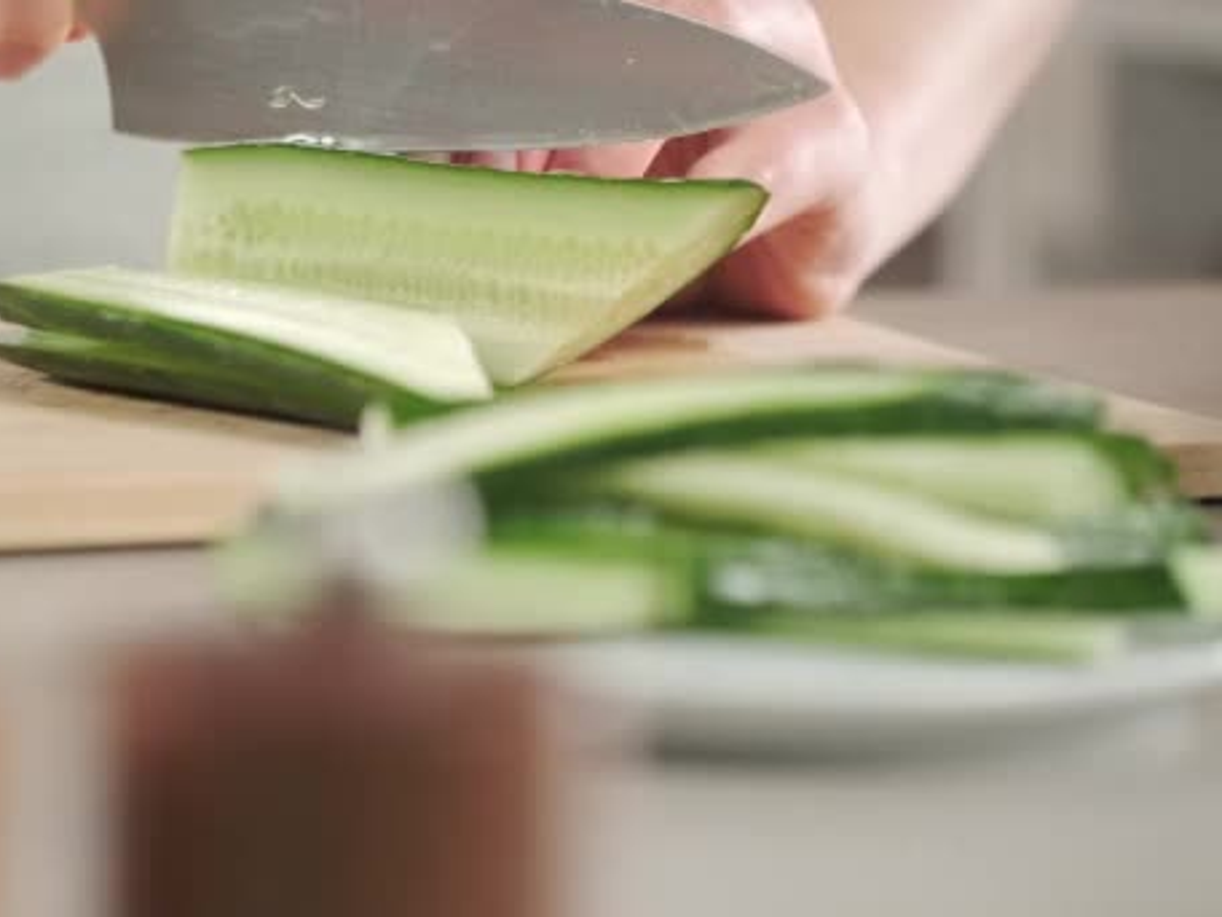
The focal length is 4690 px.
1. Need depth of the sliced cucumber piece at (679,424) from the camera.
Approx. 65.9 cm
